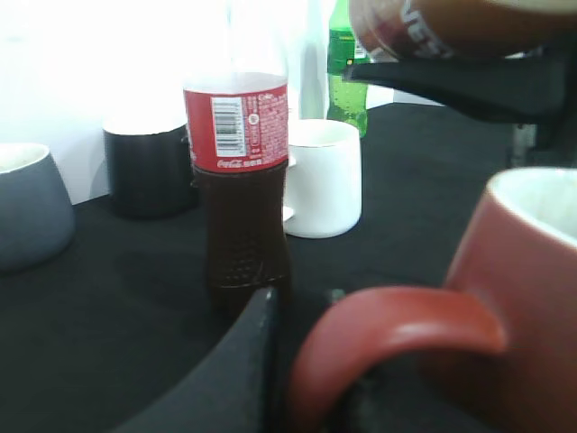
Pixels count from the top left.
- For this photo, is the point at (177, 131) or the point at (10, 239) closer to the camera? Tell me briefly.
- Looks like the point at (10, 239).
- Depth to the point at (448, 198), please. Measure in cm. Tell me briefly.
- Roughly 44.5 cm.
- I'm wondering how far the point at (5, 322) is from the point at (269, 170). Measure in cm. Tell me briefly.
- 20.4 cm
